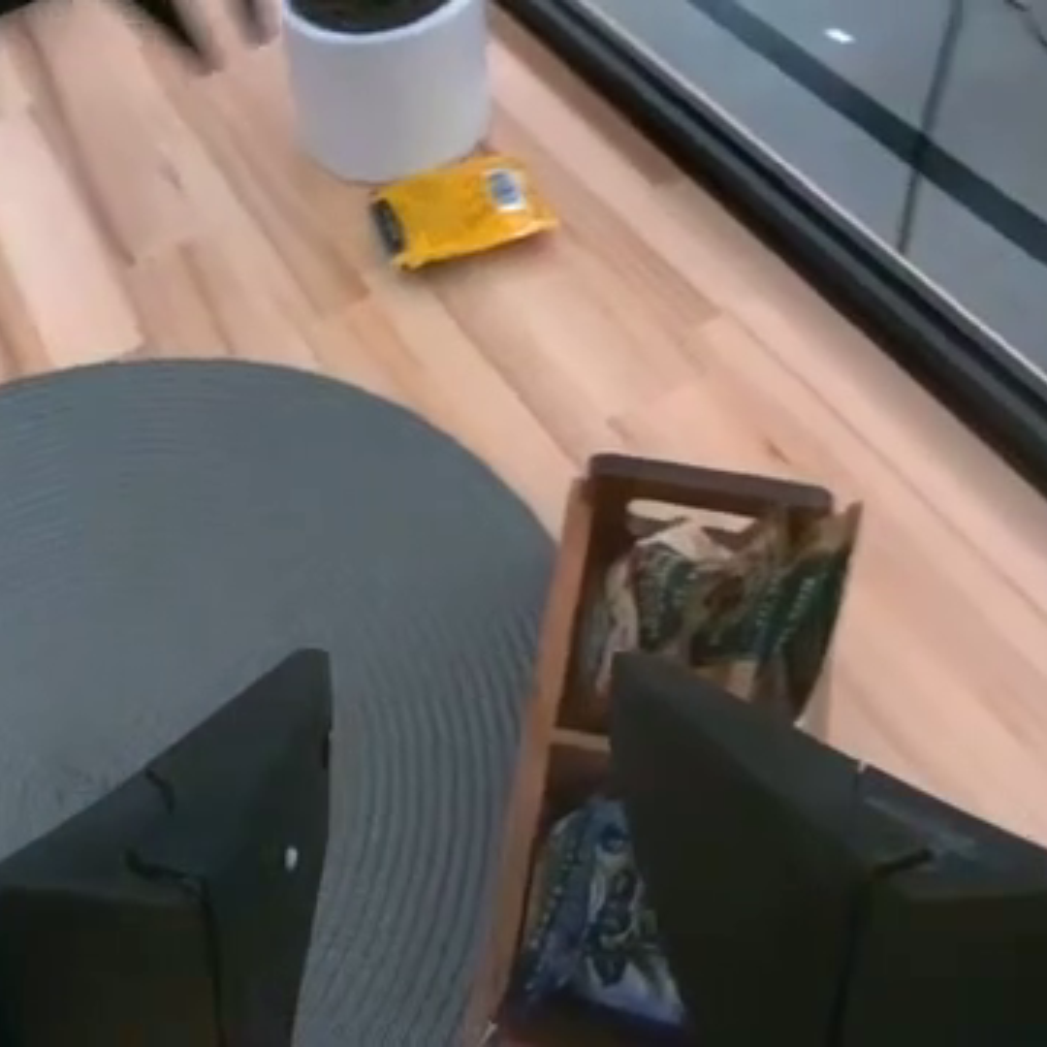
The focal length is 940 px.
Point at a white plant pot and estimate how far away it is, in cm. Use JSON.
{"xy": [388, 85], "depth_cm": 40.6}
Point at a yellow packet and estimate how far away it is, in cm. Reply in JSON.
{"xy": [460, 207], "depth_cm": 42.3}
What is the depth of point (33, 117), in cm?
51.2
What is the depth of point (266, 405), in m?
0.387
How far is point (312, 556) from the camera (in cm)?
34.8
